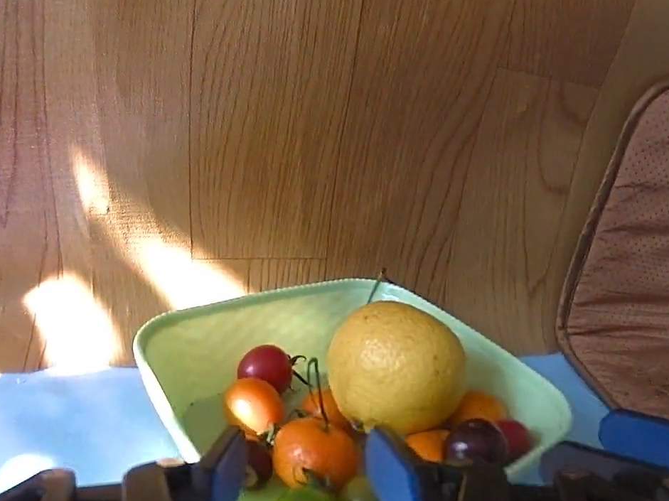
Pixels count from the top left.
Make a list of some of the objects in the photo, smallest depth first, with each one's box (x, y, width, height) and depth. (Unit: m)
- dark purple tomato: [444, 419, 66, 46]; 0.200 m
- yellow round fruit: [327, 301, 139, 135]; 0.221 m
- orange tomato: [272, 417, 88, 73]; 0.222 m
- orange tomato: [447, 390, 63, 36]; 0.250 m
- orange tomato: [223, 377, 62, 58]; 0.257 m
- orange tomato: [299, 386, 52, 45]; 0.259 m
- dark purple tomato: [237, 345, 56, 49]; 0.288 m

